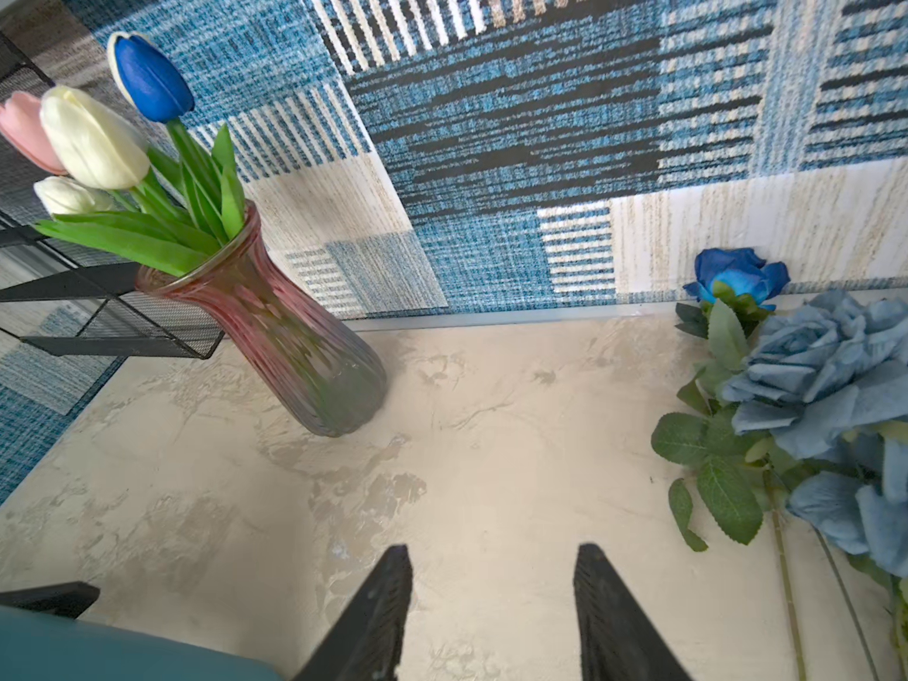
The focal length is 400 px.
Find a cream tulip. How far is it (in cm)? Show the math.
Pixel: (99, 144)
Opposite edges: (66, 169), (113, 111)
Apparent span = sqrt((113 - 66)^2 + (169 - 111)^2) = 75 px
True span: about 3.6 cm
Distance from the camera = focal length * true span / apparent span = 400 * 3.6 / 75 = 19.2 cm
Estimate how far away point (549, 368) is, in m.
0.400
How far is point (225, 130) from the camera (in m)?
0.282
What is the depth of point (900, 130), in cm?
27.9
